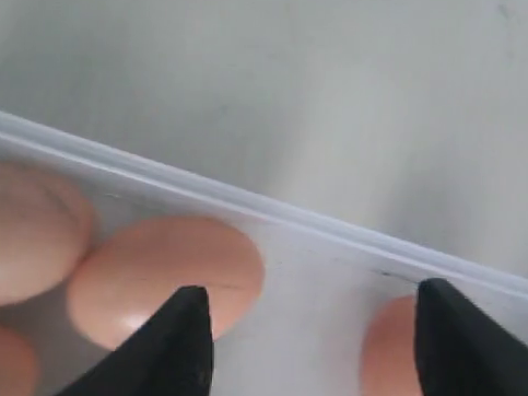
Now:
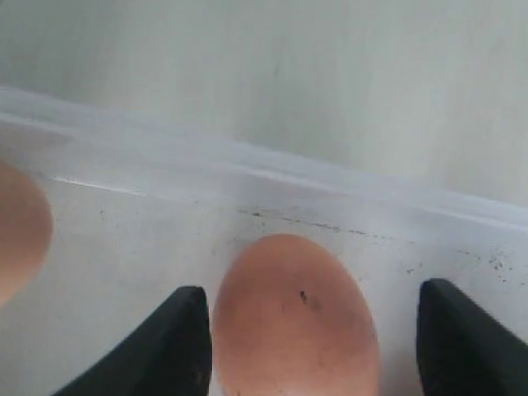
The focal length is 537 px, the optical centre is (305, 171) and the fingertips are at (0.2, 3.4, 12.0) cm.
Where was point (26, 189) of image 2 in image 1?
[247, 245]
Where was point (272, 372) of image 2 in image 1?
out of view
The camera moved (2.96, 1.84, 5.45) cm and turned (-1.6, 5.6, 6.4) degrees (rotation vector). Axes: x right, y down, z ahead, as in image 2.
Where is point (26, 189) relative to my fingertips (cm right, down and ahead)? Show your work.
In image 1: (247, 245)
Lens distortion: small
Corrected for the turn = (247, 245) rotated by (1.6, -5.6, -6.4) degrees = (202, 240)
Parallax in x = 202 - 26 = 176 px
Pixels from centre = 202 - 305 = -103 px
Depth = (focal length · move right - pixels from centre · move ahead) / parallax = (537 · 2.96 - (-103) · 5.45) / 176 = (1589.52 - (-561.35)) / 176 = 2150.87 / 176 = 12.2 cm
Right of the camera = (x - centre x) · depth / focal length = (26 - 305) · 12.2 / 537 = -6.3 cm
Down from the camera = (y - centre y) · depth / focal length = (189 - 171) · 12.2 / 537 = 0.4 cm
From the fingertips = (right, down, depth) - fingertips = (-6.3, 0.4, 12.2) - (0.2, 3.4, 12.0) = (-6.5, -3.0, 0.2) cm
Between the fingers? no
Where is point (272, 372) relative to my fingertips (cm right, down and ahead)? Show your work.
In image 1: out of view, so can't triangulate
Estimated depth ≈ 11.8 cm
Right of the camera = (x - centre x) · depth / focal length = (272 - 305) · 11.8 / 537 = -0.7 cm
Down from the camera = (y - centre y) · depth / focal length = (372 - 171) · 11.8 / 537 = 4.4 cm
From the fingertips = (right, down, depth) - fingertips = (-0.7, 4.4, 11.8) - (0.2, 3.4, 12.0) = (-0.9, 1.0, -0.2) cm
Between the fingers? yes
